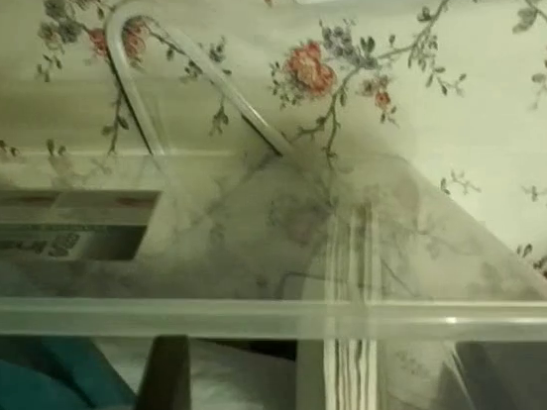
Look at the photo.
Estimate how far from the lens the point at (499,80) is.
0.460 m.
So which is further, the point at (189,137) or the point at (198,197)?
The point at (189,137), I'd say.
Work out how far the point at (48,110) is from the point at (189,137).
Just about 0.090 m.
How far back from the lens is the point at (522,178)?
0.482 m or so.
